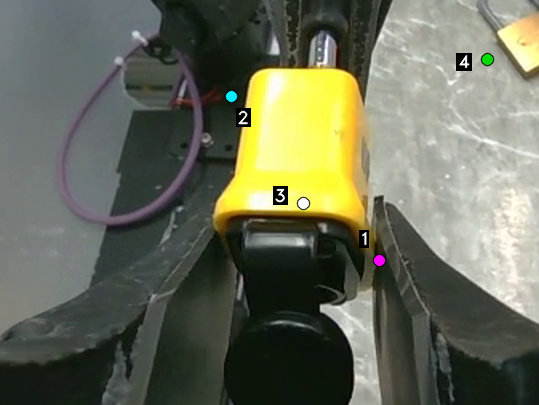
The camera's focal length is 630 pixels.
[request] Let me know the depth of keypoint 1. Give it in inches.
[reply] 4.8
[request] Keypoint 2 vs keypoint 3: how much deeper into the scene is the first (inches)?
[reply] 17.8
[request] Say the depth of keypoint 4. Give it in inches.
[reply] 21.4
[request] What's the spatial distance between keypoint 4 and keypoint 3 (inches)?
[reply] 19.1
